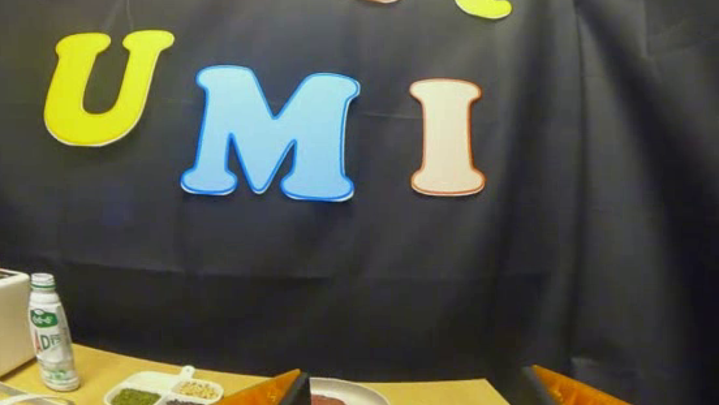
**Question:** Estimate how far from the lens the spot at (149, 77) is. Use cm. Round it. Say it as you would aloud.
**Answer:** Eighty-five centimetres.

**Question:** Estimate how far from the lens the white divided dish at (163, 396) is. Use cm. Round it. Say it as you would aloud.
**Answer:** Forty-eight centimetres.

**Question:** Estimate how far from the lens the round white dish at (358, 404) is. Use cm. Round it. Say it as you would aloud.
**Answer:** Fifty-one centimetres.

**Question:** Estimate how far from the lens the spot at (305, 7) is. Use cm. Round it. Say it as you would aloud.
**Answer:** Ninety-two centimetres.

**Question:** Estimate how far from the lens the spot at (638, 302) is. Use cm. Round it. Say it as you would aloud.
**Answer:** Seventy centimetres.

